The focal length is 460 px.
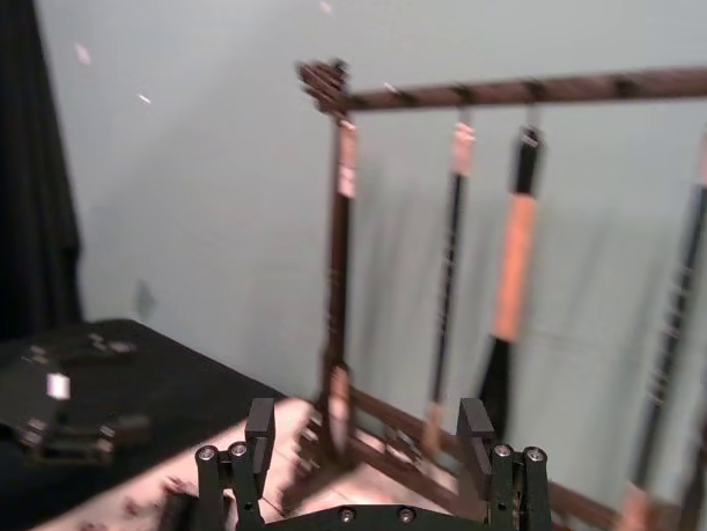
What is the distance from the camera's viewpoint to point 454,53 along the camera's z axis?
1.288 feet

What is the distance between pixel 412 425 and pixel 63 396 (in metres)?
0.249

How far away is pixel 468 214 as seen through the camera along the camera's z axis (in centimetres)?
40.6

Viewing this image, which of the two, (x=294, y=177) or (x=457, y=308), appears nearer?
(x=457, y=308)

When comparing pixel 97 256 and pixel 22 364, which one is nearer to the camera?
pixel 22 364

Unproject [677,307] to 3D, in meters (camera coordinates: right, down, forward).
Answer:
(0.150, 0.019, 0.211)

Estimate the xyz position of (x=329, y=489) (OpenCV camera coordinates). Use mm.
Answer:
(-22, 205, 412)

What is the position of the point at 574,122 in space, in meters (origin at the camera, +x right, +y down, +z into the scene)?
(0.167, -0.108, 0.345)

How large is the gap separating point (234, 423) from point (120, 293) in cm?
44.5

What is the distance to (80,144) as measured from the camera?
2.674 feet

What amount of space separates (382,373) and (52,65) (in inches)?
32.76

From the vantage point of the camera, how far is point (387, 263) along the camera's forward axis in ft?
1.525

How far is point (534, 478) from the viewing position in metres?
0.128

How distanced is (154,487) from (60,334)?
0.453 m

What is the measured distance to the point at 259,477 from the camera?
132 mm

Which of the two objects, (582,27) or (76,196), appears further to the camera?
(76,196)

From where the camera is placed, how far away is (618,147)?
0.329 metres

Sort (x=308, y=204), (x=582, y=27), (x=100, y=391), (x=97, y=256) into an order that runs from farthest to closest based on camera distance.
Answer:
1. (x=97, y=256)
2. (x=100, y=391)
3. (x=308, y=204)
4. (x=582, y=27)

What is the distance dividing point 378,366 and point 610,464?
225 mm

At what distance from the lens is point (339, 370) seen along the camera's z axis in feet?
1.184

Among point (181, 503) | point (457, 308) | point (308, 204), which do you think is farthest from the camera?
point (308, 204)

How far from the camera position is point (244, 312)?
61.8cm

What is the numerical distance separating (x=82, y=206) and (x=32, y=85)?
226 millimetres
